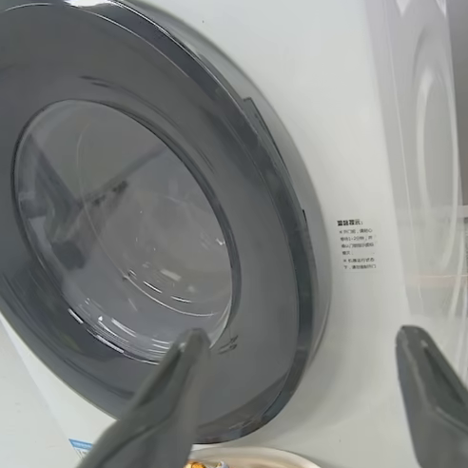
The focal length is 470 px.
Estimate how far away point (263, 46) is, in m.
0.365
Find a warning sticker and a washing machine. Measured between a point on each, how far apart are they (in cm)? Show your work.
Warning sticker: pixel (359, 243), depth ~ 40.6 cm
Washing machine: pixel (168, 92), depth ~ 37.5 cm
Difference in the image plane ~ 19.8 cm
Depth difference = 40.6 - 37.5 = 3.1 cm
Straight-line distance = sqrt(difference in the image plane**2 + depth difference**2) = sqrt(19.8**2 + 3.1**2) = 20.0 cm
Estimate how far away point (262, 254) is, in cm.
40.9
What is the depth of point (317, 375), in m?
0.490
